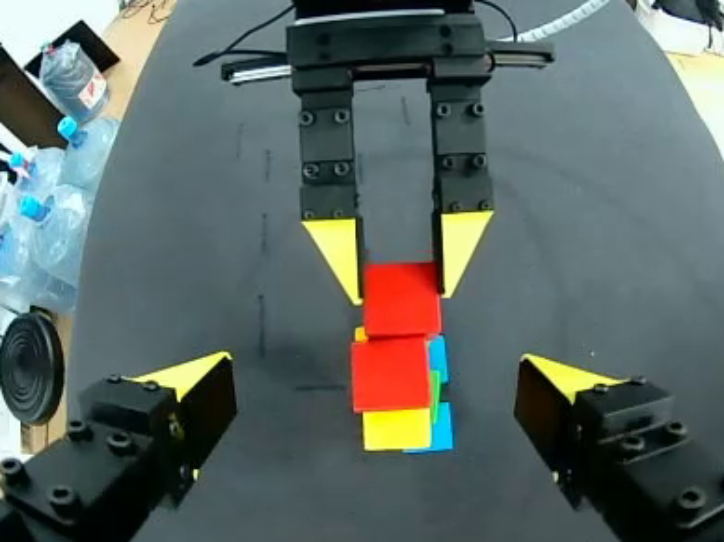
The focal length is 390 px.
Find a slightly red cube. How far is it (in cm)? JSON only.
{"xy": [402, 302], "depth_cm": 16.0}
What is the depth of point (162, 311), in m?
0.29
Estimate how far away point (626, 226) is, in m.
0.28
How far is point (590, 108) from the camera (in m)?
0.33
